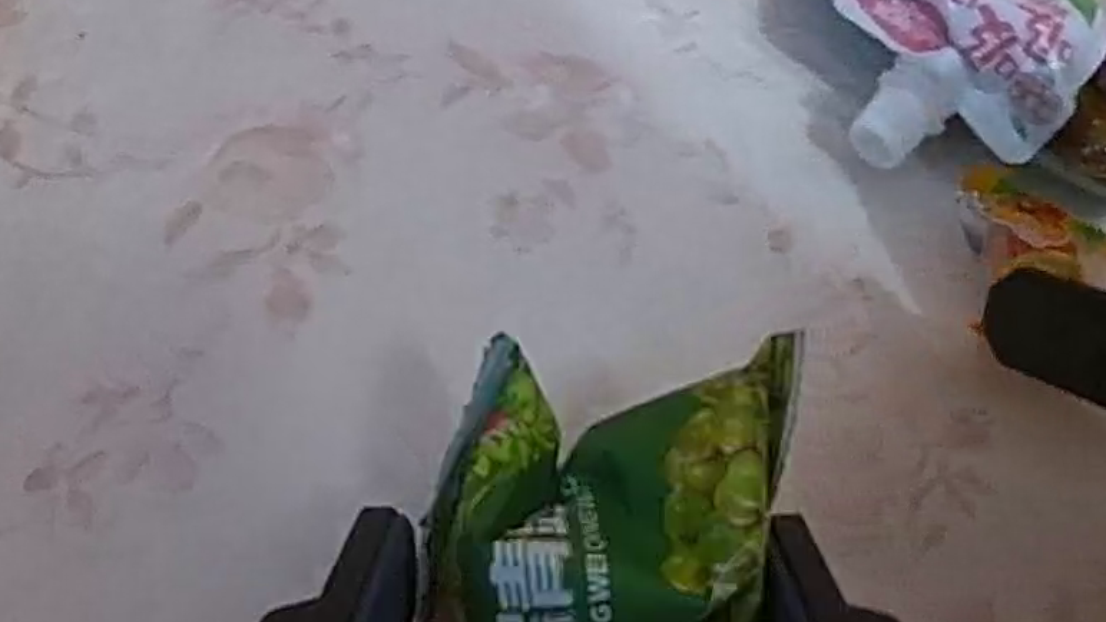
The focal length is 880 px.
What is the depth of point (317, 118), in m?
0.180
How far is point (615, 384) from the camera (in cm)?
15.9
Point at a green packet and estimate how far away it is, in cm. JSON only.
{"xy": [582, 579], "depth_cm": 10.2}
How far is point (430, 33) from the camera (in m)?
0.204
